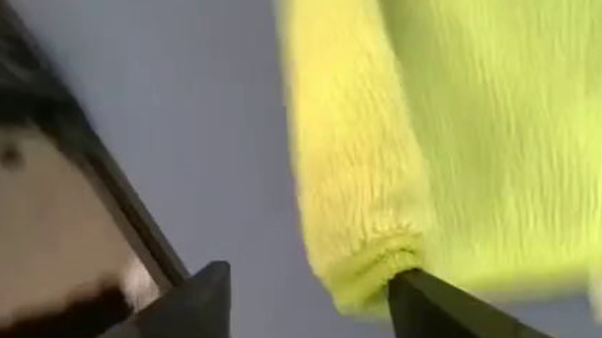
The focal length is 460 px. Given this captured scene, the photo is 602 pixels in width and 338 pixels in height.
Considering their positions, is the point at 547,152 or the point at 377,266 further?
the point at 547,152

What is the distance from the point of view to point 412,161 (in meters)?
0.12

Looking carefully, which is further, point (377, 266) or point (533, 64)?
point (533, 64)

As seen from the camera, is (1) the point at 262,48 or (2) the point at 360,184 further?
(1) the point at 262,48

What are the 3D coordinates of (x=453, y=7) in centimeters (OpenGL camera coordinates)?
(4.8, 5.1, -15.4)

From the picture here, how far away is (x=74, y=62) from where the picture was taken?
222 millimetres

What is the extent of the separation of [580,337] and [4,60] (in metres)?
0.24

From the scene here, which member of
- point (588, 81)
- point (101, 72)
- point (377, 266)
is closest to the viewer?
point (377, 266)

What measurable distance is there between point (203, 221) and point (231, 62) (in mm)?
67

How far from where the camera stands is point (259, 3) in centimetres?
18.3

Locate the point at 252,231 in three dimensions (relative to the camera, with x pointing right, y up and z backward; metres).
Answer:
(-0.020, -0.025, -0.181)

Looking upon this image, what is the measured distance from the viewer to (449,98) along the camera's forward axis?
0.15 m

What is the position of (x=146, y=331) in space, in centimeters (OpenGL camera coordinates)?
(-2.3, -2.5, -6.6)

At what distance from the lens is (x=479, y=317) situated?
74mm

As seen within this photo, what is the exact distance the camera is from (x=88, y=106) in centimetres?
21.9

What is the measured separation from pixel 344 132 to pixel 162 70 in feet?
0.37

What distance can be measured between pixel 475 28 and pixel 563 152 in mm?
47

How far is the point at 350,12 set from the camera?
132 mm

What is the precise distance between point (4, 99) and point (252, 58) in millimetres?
121

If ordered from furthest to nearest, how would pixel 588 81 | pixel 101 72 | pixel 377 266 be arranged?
pixel 101 72, pixel 588 81, pixel 377 266

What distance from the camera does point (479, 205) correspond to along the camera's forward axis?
15.1 cm

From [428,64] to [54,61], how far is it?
183 millimetres

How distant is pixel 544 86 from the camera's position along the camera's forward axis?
149mm
